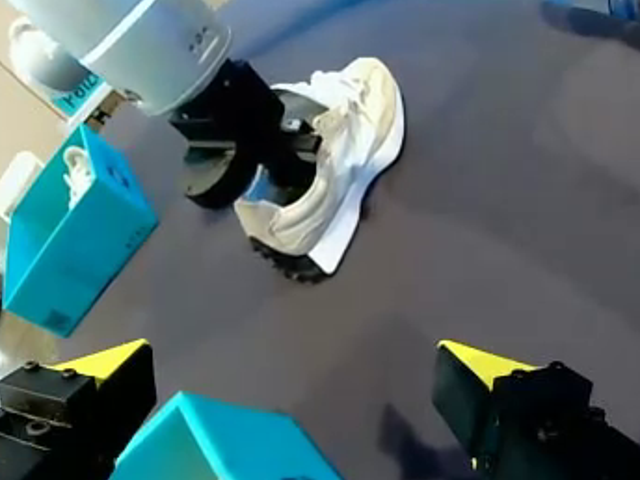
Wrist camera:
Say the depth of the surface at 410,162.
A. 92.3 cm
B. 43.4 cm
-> B.
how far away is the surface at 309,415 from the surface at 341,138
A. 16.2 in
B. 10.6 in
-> B.
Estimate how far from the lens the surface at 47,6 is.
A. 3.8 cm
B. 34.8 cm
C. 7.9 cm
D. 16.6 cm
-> D.
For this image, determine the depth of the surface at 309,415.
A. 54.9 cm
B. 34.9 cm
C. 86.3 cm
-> B.
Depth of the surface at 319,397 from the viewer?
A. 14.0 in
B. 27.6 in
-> A.
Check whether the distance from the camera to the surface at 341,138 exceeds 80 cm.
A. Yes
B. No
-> B.
